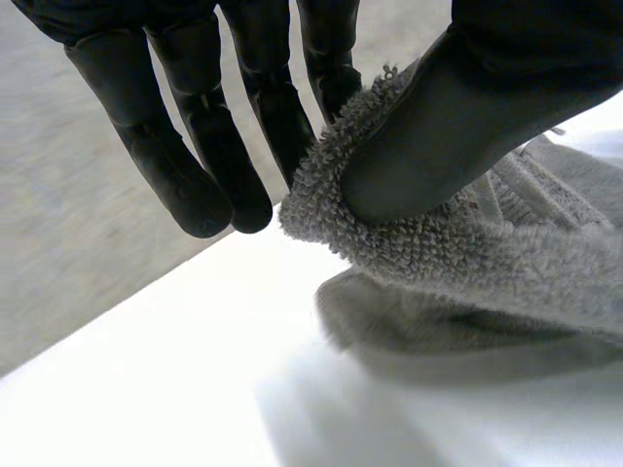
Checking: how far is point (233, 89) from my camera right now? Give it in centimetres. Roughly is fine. 60 cm.
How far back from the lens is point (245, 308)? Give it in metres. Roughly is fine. 0.40 m.
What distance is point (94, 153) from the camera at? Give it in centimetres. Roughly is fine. 55 cm.
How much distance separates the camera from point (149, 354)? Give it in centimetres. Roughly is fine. 41 cm.
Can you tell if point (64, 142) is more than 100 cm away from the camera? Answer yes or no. No.
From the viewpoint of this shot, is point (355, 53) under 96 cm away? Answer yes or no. Yes.
